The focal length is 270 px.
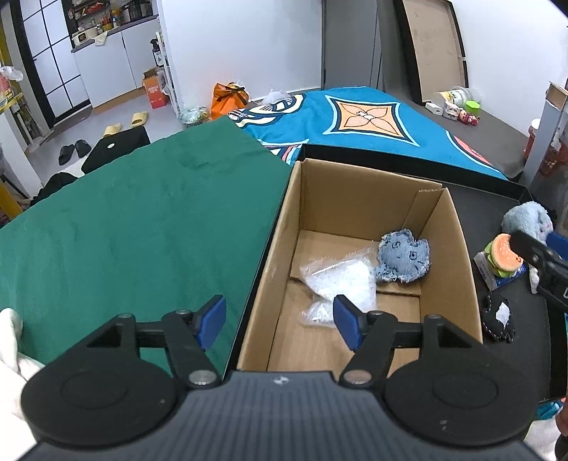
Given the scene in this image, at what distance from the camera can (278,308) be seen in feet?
0.75

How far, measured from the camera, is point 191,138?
19.15 inches

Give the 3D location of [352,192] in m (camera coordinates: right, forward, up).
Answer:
(0.071, 0.251, 0.043)

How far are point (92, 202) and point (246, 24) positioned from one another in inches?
49.64

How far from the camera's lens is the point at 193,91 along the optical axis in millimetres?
1236

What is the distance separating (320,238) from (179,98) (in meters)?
1.39

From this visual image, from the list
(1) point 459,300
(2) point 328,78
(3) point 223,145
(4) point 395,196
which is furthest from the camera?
(2) point 328,78

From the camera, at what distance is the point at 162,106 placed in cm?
165.9

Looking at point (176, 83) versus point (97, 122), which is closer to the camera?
point (176, 83)

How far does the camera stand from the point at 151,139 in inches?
54.30

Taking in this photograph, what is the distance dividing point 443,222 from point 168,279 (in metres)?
0.30

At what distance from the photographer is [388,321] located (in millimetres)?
90

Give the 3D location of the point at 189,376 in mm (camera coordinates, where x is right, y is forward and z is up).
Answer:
(-23, 59, -36)

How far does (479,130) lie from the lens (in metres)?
0.55

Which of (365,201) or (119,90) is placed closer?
(365,201)

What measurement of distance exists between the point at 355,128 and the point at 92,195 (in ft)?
1.72

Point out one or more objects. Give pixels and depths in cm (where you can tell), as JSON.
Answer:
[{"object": "clear plastic bag", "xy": [337, 284]}, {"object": "frayed denim soft toy", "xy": [403, 261], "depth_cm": 24.1}, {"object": "open cardboard box", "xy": [458, 241], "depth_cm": 18.0}, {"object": "green cloth", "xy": [142, 220], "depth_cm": 35.6}, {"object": "blue patterned cloth", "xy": [373, 121], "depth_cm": 48.5}, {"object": "grey fluffy plush", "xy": [529, 222]}]

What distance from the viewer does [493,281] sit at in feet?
0.77
